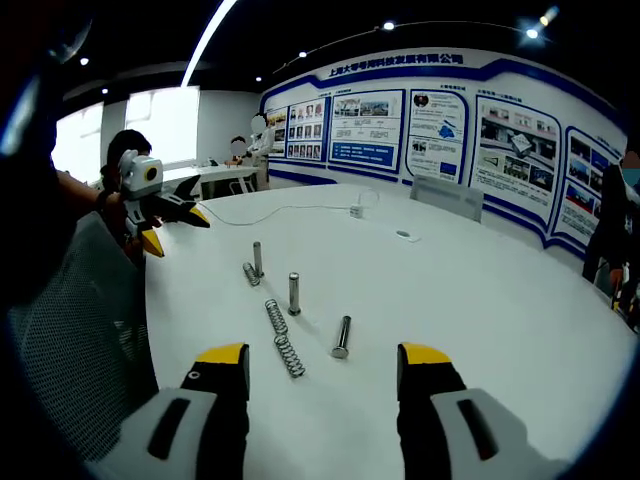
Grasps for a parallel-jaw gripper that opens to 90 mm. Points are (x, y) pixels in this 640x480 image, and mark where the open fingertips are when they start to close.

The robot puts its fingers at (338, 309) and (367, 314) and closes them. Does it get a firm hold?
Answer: No

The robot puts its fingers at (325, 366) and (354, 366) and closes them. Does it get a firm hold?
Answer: No

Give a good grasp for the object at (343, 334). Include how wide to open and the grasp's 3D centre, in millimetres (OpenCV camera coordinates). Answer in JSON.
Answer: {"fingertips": [[329, 334], [357, 338]], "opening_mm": 33, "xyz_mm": [23, 105, 227]}

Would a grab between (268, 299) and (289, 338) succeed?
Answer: Yes

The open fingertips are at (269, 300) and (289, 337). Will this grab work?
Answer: Yes

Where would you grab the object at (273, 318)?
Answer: [[267, 296], [294, 341]]

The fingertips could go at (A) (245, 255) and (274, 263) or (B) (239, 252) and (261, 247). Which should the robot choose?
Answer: A

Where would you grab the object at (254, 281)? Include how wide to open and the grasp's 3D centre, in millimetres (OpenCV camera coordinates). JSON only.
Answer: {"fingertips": [[245, 258], [265, 267]], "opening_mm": 43, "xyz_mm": [-107, 26, 314]}

